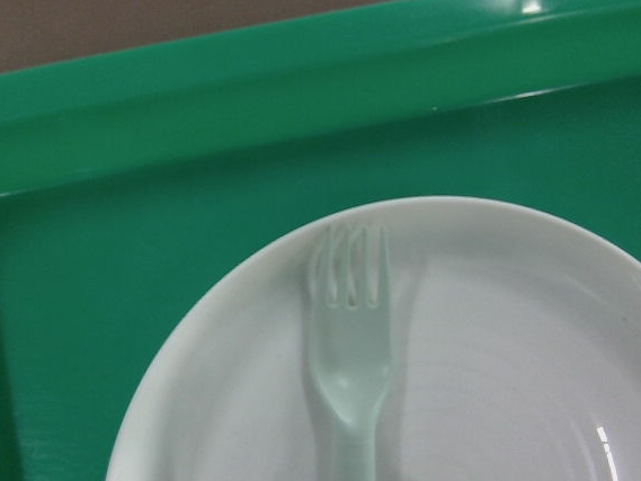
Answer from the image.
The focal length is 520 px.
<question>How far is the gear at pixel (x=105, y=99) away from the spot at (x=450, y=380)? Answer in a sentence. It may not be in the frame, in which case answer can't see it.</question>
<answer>can't see it</answer>
<question>Point to the fork, then give the depth in centimetres. It may not be in the frame, in which case answer can't see it.</question>
<answer>(x=349, y=338), 15.3 centimetres</answer>
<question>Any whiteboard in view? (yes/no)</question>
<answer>no</answer>
